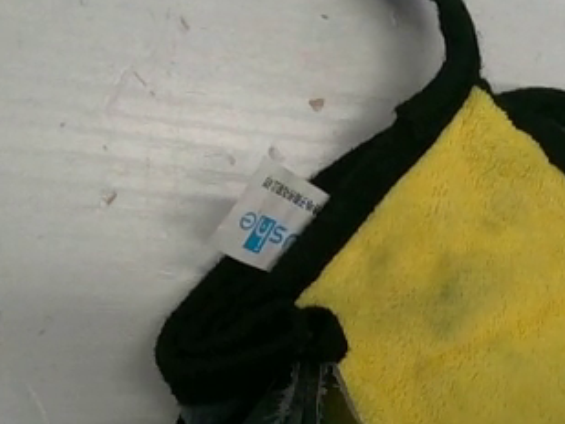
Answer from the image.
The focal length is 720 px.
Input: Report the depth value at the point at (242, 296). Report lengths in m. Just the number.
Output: 0.148
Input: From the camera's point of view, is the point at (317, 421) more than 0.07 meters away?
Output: yes
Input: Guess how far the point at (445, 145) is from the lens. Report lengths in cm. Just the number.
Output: 16.0
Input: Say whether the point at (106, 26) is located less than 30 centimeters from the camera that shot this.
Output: yes
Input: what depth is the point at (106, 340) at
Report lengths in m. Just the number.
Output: 0.146
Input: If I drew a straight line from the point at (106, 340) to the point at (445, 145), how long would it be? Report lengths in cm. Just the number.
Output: 8.4
